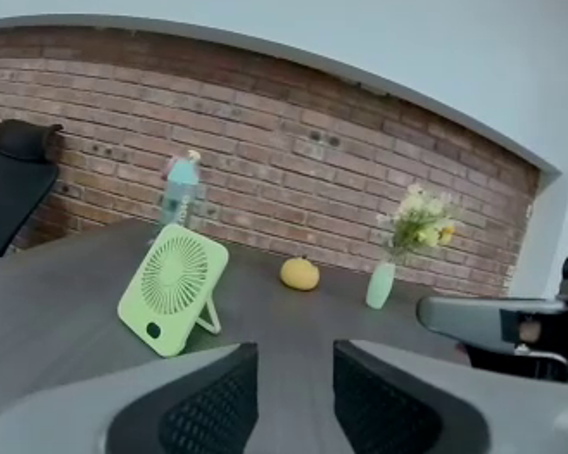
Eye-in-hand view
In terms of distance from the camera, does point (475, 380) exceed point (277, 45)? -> Nope.
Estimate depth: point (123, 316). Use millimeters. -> That's 348 millimetres.
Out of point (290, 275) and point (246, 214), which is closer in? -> I'd say point (290, 275).
